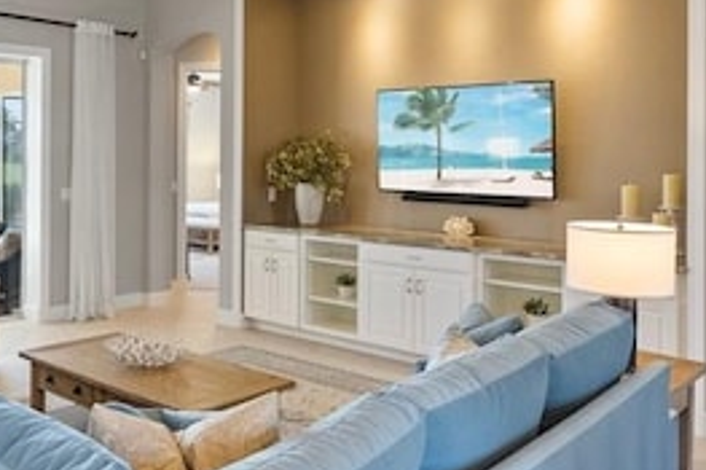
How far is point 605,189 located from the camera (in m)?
5.24

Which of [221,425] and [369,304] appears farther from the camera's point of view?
[369,304]

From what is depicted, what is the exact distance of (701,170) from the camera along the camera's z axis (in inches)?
166

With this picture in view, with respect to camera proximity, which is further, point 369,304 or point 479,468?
point 369,304

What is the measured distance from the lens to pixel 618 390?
254cm

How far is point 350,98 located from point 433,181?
3.45 feet

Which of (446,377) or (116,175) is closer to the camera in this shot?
(446,377)

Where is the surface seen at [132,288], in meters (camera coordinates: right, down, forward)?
(-2.04, 0.48, 6.83)

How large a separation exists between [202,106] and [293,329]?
6140 millimetres

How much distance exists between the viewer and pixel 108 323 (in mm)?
6243

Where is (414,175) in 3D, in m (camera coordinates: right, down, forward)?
(0.41, -0.46, 5.88)

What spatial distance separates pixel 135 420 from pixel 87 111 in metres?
5.05

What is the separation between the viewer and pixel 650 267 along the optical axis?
2908 millimetres

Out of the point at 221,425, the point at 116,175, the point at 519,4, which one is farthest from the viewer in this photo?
the point at 116,175

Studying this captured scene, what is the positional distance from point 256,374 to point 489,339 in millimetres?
1270

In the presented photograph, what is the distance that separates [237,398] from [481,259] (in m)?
2.38

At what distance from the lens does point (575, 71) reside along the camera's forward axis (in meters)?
5.25

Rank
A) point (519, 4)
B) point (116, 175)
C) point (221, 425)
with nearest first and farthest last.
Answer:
point (221, 425) → point (519, 4) → point (116, 175)

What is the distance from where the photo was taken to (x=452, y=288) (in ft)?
17.0

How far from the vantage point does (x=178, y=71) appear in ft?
23.7

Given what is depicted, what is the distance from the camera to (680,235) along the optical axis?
476 cm

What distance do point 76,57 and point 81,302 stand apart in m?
2.08

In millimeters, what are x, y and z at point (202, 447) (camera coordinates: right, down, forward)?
(-337, 454, 1682)
